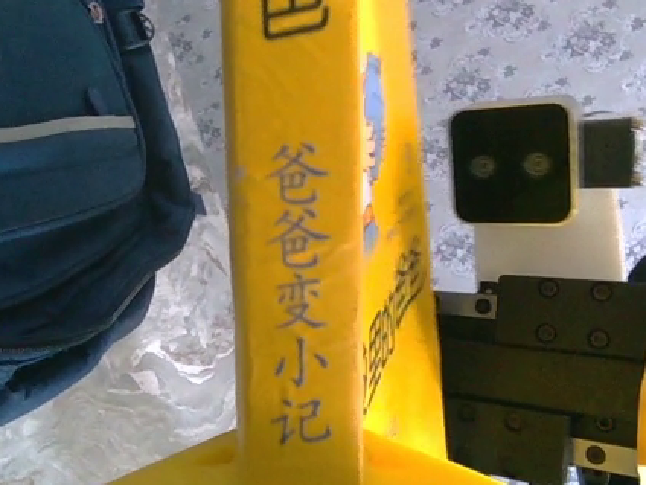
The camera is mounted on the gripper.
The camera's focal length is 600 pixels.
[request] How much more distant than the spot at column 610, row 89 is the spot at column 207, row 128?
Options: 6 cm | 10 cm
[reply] 10 cm
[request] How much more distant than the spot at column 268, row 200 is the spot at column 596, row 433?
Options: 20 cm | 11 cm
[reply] 11 cm
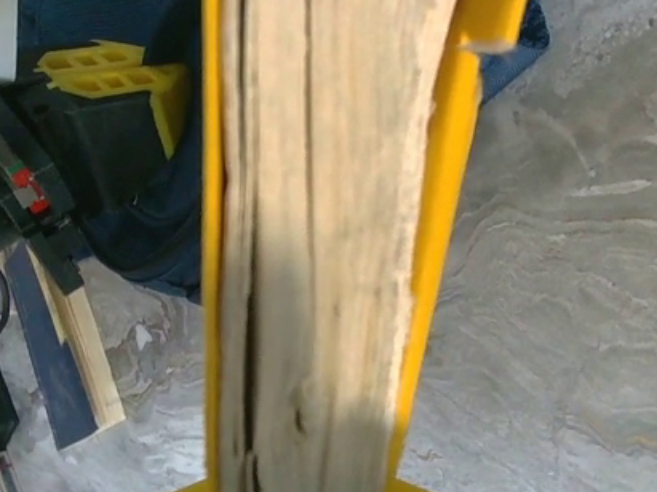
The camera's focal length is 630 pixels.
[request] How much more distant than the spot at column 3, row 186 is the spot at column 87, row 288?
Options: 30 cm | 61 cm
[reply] 30 cm
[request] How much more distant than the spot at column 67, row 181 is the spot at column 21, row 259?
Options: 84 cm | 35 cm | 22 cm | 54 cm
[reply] 35 cm
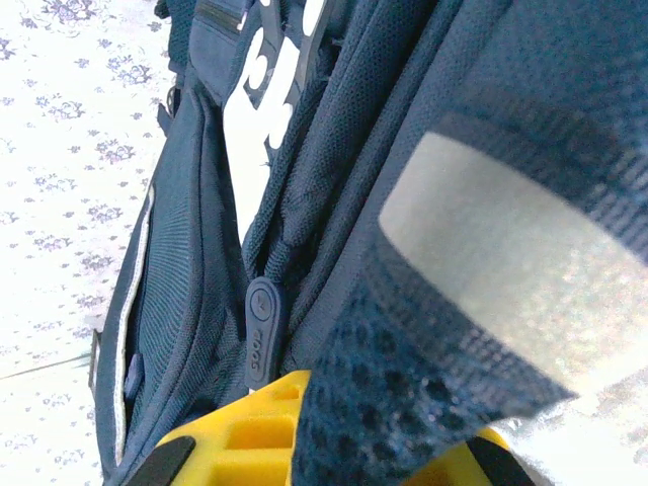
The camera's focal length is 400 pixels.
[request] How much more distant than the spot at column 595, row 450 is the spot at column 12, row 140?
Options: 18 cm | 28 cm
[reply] 28 cm
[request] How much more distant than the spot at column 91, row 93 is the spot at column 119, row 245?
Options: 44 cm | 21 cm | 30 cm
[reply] 21 cm
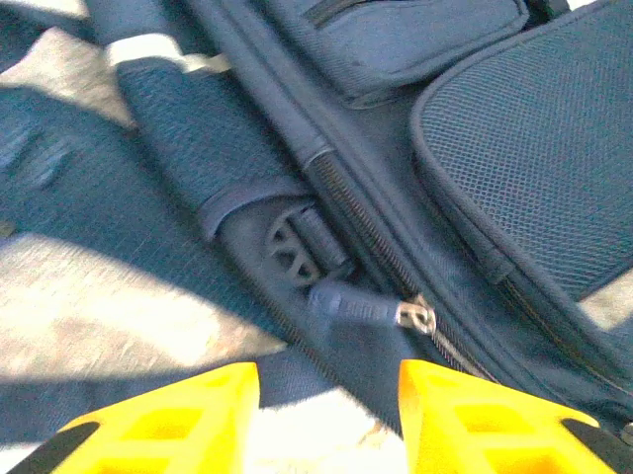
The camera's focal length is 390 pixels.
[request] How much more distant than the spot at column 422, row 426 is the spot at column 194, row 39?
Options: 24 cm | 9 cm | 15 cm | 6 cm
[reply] 9 cm
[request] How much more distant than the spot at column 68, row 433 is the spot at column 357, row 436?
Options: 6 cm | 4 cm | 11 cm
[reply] 11 cm
